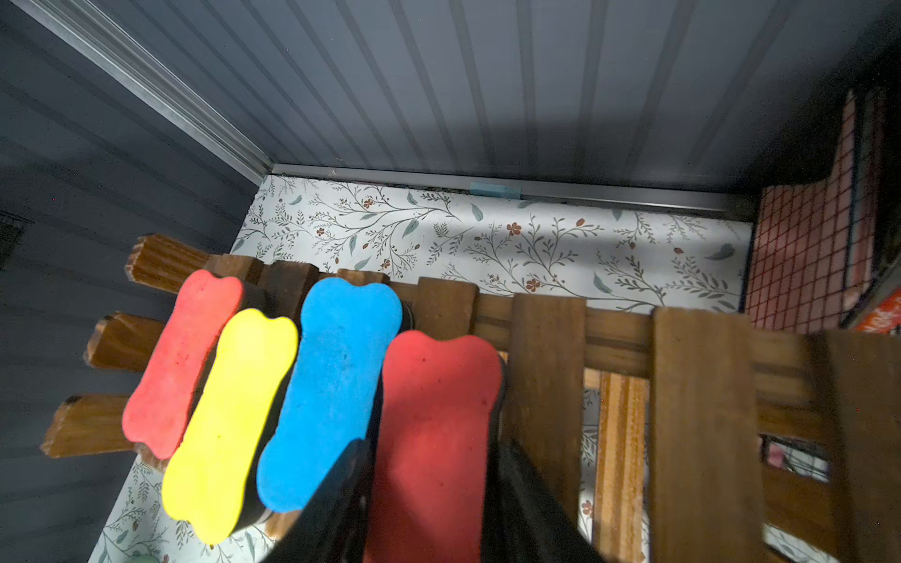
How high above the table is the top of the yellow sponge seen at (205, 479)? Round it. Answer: 0.29 m
